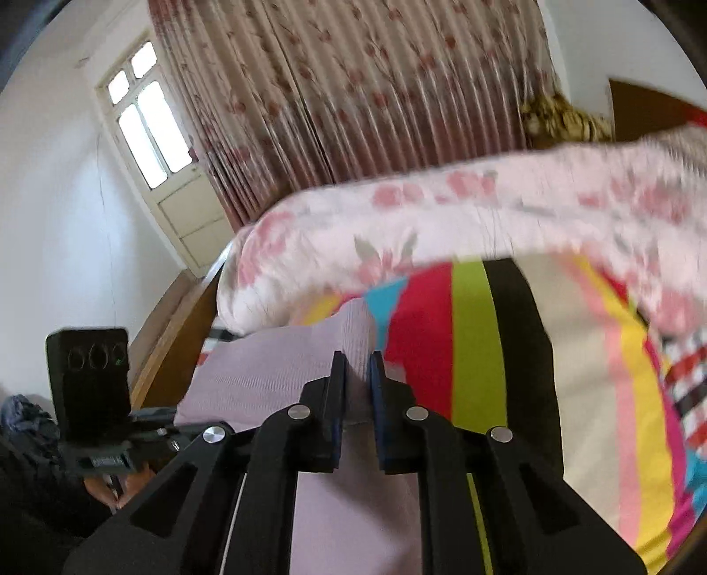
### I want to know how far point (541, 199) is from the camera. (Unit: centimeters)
58.4 cm.

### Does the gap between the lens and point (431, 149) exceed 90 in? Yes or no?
No.

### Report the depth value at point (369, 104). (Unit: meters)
1.296 m.

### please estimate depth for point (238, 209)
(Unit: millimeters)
1805 mm.

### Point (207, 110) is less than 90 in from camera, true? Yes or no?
Yes.

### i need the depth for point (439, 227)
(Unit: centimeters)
47.0 cm.

